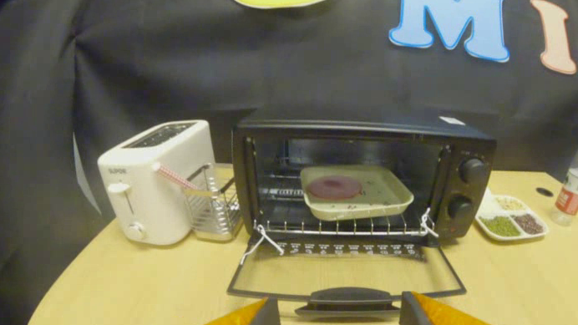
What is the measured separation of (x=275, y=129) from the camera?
319 millimetres

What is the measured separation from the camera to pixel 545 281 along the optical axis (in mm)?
215

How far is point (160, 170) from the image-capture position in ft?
1.155

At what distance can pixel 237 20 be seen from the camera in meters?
0.561

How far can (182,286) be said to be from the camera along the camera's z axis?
31.6 centimetres

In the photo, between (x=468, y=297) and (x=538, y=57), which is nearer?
(x=468, y=297)

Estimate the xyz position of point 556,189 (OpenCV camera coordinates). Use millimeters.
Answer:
(757, 68, 472)

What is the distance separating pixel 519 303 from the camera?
20.0 cm

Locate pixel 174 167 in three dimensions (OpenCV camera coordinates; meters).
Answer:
(-0.180, 0.006, 0.394)

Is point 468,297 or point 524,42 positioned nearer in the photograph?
point 468,297

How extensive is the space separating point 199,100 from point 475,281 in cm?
71.5

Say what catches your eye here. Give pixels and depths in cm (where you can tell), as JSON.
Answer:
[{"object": "black electric oven", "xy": [456, 152], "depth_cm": 28.8}, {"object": "white toaster", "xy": [155, 181], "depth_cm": 35.7}, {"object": "plastic bottle", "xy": [575, 181]}, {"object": "beige tray", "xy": [381, 194], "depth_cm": 38.1}, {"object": "small wire basket", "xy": [214, 202]}]

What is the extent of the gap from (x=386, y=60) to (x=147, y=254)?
2.190ft

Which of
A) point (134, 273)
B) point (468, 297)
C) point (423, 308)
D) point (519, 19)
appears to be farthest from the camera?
point (519, 19)

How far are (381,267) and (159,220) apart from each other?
0.345m

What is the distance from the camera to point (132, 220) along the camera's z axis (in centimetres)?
37.5

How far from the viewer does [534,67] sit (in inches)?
19.10

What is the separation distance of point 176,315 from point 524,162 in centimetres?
95.5
